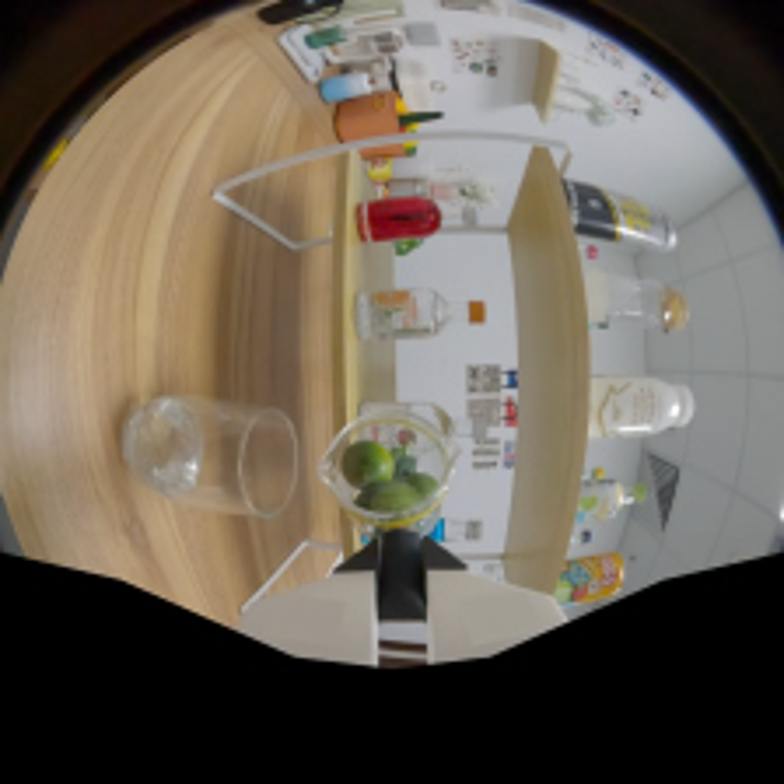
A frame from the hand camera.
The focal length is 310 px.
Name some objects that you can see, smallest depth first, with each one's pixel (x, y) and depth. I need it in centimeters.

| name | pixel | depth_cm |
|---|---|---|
| clear drinking glass | [194, 449] | 13.2 |
| white bottle | [621, 407] | 18.6 |
| clear glass bottle | [600, 498] | 20.0 |
| clear glass bottle | [411, 313] | 21.4 |
| red bottle | [390, 218] | 21.7 |
| wooden shelf | [551, 313] | 22.8 |

